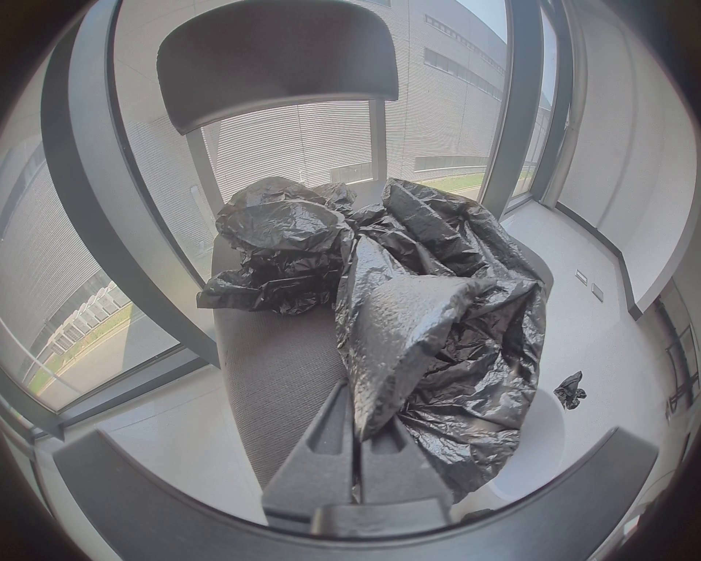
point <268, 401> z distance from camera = 10 cm
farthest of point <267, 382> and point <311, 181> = point <311, 181>
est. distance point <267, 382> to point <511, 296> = 18 cm
